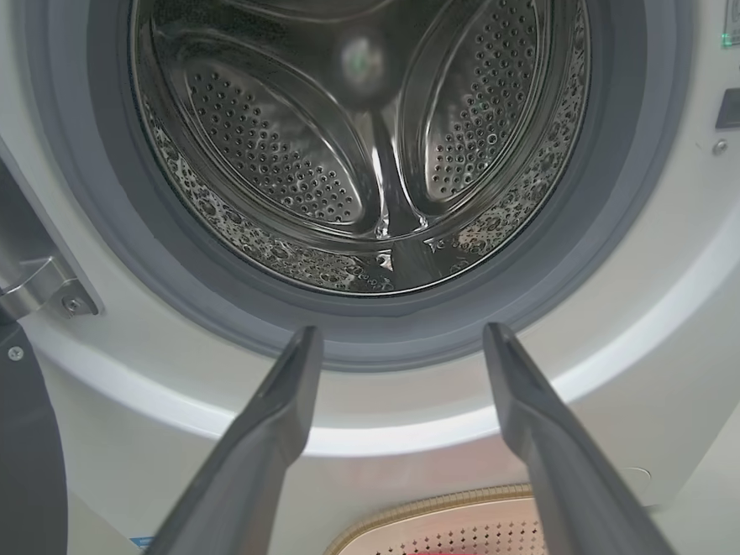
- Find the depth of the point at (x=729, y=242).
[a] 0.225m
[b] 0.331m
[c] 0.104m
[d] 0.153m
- a
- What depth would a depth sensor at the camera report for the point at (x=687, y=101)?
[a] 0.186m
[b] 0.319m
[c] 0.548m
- a
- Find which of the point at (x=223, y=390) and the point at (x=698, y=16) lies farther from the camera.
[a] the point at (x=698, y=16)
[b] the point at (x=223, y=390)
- b
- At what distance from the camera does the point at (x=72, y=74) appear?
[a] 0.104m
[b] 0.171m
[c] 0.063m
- b
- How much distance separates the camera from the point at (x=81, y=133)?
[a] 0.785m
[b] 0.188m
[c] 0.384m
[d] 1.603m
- b
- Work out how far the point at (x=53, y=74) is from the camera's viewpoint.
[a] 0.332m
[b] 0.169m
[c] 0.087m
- b
